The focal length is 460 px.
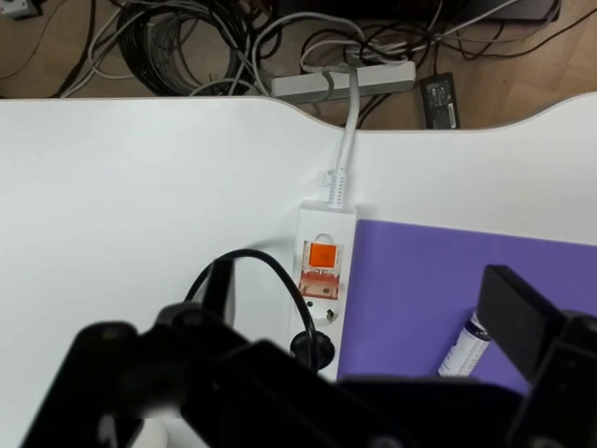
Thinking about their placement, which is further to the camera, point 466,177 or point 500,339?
point 466,177

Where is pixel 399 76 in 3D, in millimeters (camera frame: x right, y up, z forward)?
(216, 317, 998)

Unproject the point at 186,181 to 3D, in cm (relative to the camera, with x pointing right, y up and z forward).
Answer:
(-10.3, 3.9, 41.5)

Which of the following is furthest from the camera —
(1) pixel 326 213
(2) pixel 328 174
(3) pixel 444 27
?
(3) pixel 444 27

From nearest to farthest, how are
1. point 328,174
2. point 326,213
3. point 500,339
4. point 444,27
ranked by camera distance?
point 500,339, point 326,213, point 328,174, point 444,27

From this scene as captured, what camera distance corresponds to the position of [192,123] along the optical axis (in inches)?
15.82

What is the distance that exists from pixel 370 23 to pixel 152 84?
1.747 ft

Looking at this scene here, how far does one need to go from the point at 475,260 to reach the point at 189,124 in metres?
0.279

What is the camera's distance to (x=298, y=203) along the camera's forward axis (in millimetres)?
411

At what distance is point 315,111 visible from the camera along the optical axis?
42.04 inches

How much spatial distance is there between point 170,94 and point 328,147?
0.826 metres

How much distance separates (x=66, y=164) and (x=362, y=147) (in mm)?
276

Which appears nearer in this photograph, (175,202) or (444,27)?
(175,202)

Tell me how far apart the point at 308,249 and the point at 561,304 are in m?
0.229

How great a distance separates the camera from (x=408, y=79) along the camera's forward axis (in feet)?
3.269

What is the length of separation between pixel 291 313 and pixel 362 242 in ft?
0.298

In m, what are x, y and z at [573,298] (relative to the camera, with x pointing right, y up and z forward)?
(0.238, -0.065, 0.409)

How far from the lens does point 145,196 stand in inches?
16.60

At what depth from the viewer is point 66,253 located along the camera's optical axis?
0.445 metres

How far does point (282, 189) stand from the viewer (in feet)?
1.341

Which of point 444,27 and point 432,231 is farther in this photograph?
point 444,27

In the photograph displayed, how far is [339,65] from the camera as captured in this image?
1042 millimetres

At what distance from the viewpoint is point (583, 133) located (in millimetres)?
377
